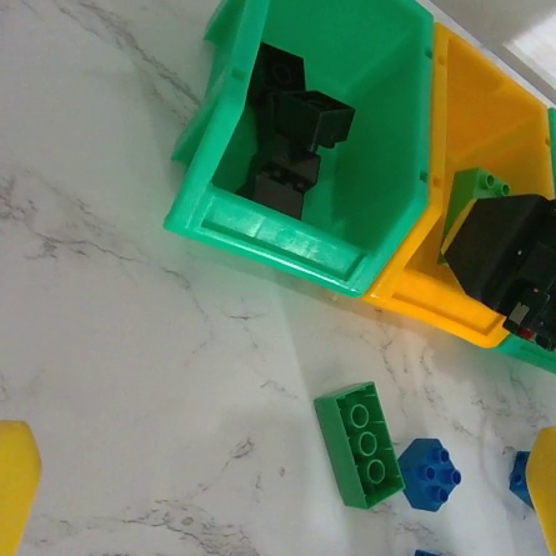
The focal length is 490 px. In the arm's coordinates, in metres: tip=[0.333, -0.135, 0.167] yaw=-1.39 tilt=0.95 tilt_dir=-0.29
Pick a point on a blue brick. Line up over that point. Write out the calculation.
Blue brick: pixel (427, 474)
Going straight down, the gripper lands at: (96, 444)
Gap right in the picture ≈ 0.193 m
Gap up in the picture ≈ -0.014 m
Picture right, in the arm's axes = (cos(yaw), sin(yaw)) = (cos(-1.39), sin(-1.39)) = (0.180, -0.984)
Picture up, in the arm's axes = (-sin(yaw), cos(yaw)) = (0.984, 0.180)
Move = gap right × picture right + gap up × picture up = 0.193 × (0.180, -0.984) + (-0.014) × (0.984, 0.180) = (0.021, -0.192) m
Target = tip + move = (0.333, -0.135) + (0.021, -0.192) = (0.354, -0.327) m
Distance to move = √(0.021² + (-0.192)²) = 0.193 m
Already lined up (within 0.02 m)? 0.193 ≥ 0.02, so no
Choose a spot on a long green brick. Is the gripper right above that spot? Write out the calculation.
Long green brick: pixel (357, 444)
Going straight down, the gripper lands at: (96, 444)
Gap right in the picture ≈ 0.135 m
Gap up in the picture ≈ 0.003 m
Picture right, in the arm's axes = (cos(yaw), sin(yaw)) = (cos(-1.39), sin(-1.39)) = (0.180, -0.984)
Picture up, in the arm's axes = (-sin(yaw), cos(yaw)) = (0.984, 0.180)
Move = gap right × picture right + gap up × picture up = 0.135 × (0.180, -0.984) + 0.003 × (0.984, 0.180) = (0.027, -0.132) m
Target = tip + move = (0.333, -0.135) + (0.027, -0.132) = (0.360, -0.267) m
Distance to move = √(0.027² + (-0.132)²) = 0.135 m
Lined up (within 0.02 m)? 0.135 ≥ 0.02, so no
